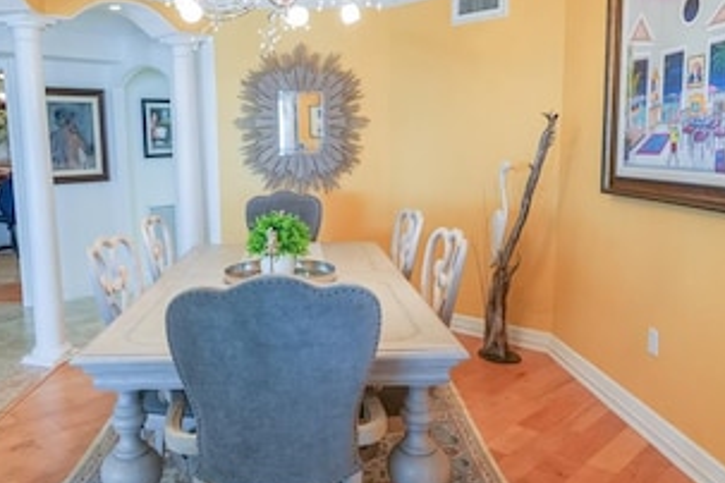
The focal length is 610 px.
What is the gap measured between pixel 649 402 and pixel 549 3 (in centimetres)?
229

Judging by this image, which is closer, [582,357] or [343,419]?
[343,419]

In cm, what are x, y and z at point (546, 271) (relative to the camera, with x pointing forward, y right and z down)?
(400, 109, 19)

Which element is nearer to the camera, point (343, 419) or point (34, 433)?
point (343, 419)

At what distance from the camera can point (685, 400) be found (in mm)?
2689

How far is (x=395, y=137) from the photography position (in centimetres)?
449

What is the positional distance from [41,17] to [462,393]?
3.25 m

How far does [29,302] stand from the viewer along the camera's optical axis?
4.94 metres

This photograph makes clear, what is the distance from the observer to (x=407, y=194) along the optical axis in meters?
4.51

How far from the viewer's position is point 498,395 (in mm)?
3332

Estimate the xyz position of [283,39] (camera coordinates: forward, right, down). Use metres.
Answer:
(4.37, -0.61, -1.46)

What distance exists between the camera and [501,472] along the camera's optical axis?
2.56 meters

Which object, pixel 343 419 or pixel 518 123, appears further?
pixel 518 123

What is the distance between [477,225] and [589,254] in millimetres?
905

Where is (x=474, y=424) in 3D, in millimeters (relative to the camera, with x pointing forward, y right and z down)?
(2981, 496, 861)

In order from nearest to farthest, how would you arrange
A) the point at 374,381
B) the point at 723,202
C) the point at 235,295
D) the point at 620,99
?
the point at 235,295 → the point at 374,381 → the point at 723,202 → the point at 620,99

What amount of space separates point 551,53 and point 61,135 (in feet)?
13.2

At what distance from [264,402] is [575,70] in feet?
9.63

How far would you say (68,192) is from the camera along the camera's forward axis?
5.20m

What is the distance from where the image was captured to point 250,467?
148 cm

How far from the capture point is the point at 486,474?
8.30 feet

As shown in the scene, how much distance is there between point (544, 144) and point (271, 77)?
1.95 metres

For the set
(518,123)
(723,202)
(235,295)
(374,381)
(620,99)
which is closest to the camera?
(235,295)
